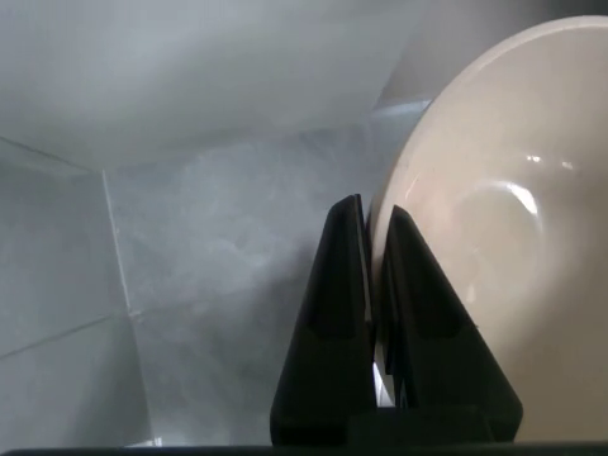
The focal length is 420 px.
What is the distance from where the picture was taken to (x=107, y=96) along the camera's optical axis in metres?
0.377

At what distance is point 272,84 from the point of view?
16.50 inches

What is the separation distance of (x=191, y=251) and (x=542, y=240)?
24.25 inches

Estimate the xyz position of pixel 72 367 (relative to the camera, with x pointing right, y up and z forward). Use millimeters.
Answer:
(-283, -173, 526)

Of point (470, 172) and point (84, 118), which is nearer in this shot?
point (470, 172)

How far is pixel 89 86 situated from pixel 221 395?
0.528 metres

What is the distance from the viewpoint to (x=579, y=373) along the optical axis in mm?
138

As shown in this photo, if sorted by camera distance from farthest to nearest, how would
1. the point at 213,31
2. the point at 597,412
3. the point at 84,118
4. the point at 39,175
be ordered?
1. the point at 39,175
2. the point at 84,118
3. the point at 213,31
4. the point at 597,412

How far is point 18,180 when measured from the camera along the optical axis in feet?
1.622

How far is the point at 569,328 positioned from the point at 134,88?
0.369m

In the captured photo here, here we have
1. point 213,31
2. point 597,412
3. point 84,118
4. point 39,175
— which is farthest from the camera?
point 39,175

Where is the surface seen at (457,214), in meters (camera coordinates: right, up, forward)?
(0.058, 0.005, 0.151)

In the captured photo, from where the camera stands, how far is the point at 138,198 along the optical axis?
703 millimetres

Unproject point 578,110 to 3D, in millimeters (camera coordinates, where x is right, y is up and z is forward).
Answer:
(91, 39, 129)

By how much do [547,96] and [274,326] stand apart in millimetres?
626

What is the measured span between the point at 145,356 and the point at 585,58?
728mm

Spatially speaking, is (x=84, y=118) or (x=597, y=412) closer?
(x=597, y=412)

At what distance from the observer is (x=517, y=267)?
15.6 centimetres

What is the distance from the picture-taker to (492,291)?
6.11 inches

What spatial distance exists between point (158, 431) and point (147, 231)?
0.333 m

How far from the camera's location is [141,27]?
0.284 metres

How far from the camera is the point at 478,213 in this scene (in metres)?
0.153

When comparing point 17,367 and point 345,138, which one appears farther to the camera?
point 345,138
